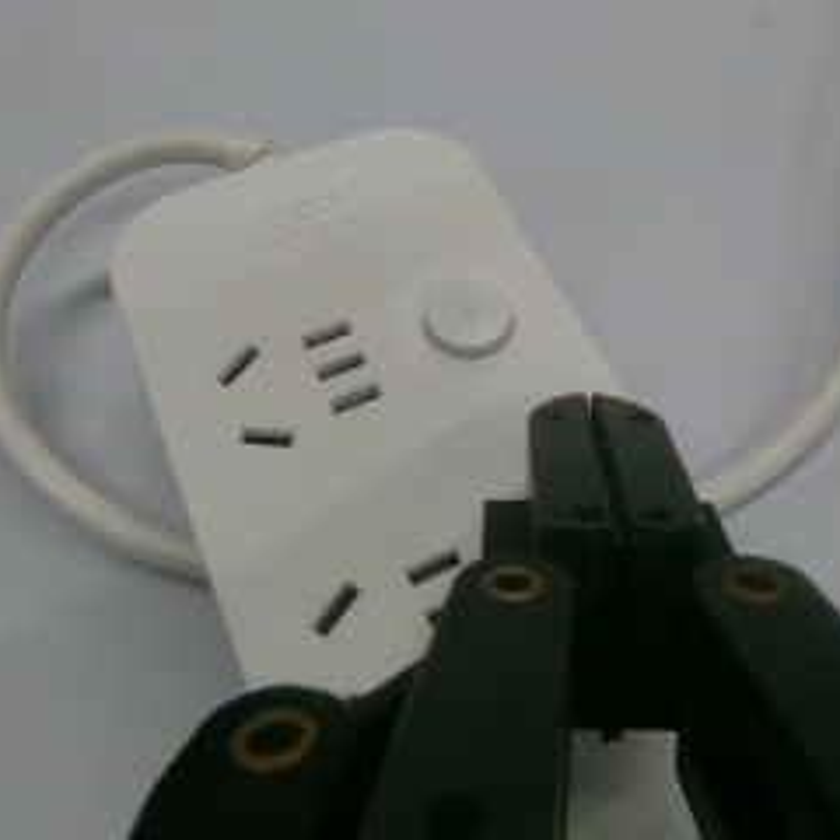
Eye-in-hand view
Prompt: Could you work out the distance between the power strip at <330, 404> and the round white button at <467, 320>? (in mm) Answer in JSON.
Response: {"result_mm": 25}

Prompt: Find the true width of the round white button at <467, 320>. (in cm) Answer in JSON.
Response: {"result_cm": 1.4}

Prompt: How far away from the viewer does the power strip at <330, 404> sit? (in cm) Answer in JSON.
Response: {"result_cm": 11.7}

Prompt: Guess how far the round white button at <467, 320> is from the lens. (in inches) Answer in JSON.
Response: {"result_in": 4.8}

